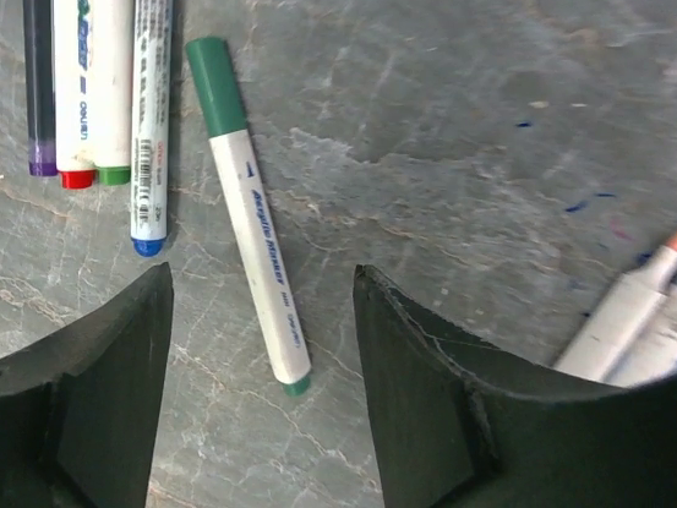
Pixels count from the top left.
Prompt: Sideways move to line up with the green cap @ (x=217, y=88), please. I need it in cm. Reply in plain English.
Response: That's 1.5 cm to the left.

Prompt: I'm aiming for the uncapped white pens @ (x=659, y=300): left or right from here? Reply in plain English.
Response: Right, no doubt.

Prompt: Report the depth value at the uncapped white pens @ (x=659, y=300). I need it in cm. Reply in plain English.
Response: About 16.2 cm.

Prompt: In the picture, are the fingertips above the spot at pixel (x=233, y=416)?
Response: Yes.

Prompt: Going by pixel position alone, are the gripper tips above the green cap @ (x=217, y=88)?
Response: No.

